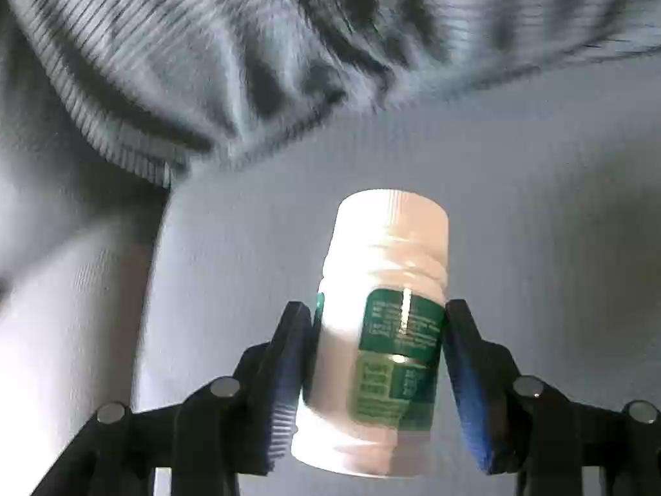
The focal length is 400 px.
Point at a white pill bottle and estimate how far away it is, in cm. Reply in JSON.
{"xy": [369, 391], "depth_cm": 8.8}
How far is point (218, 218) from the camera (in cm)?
25.1
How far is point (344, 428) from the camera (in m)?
0.085
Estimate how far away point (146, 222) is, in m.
0.288
